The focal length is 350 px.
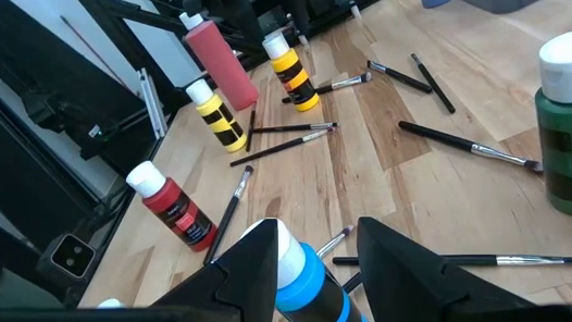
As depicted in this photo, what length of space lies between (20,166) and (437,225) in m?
2.704

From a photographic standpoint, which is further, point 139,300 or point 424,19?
point 424,19

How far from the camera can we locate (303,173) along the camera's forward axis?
36.4 centimetres

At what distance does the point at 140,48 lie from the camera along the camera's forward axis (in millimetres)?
708

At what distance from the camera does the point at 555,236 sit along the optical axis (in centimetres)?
19.6

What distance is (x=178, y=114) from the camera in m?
0.748

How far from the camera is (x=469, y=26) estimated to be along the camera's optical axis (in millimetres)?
419

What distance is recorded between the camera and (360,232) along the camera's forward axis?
0.099 m

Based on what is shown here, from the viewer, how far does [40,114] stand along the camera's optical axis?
30.40 inches

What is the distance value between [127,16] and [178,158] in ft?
1.007

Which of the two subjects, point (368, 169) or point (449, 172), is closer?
point (449, 172)

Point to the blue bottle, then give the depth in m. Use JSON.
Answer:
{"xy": [315, 294], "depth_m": 0.169}

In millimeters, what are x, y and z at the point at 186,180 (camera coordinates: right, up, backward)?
(-139, -27, -493)

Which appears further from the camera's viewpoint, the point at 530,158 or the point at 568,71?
the point at 530,158

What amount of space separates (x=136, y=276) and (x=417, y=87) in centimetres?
36.3

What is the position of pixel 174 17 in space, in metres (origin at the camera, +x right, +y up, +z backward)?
(-0.222, 0.285, -0.709)

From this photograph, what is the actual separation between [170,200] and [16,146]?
2.453 meters

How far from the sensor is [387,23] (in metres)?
0.551
